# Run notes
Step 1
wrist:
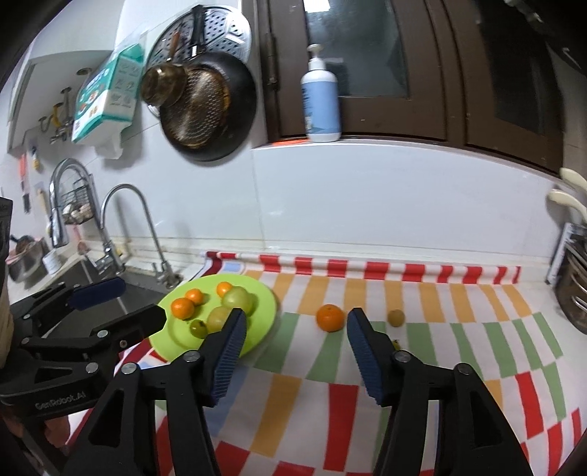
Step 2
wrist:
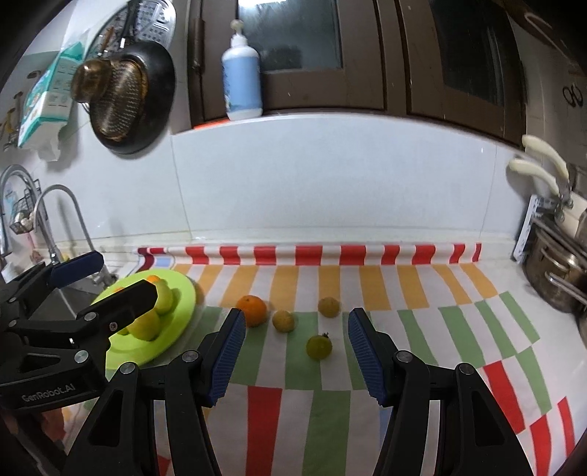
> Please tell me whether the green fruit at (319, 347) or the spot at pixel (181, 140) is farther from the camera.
The spot at pixel (181, 140).
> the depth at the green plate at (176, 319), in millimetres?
About 271 mm.
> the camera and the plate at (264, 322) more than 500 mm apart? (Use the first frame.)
Nope.
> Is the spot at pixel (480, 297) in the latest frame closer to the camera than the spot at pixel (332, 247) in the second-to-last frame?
Yep.
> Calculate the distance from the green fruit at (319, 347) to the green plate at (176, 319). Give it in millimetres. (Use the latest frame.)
About 196 mm.
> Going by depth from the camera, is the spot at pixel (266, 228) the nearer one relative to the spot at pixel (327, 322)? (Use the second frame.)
Nope.
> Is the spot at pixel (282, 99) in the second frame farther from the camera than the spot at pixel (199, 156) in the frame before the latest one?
Nope.
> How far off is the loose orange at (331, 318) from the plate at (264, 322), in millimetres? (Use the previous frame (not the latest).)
About 97 mm.
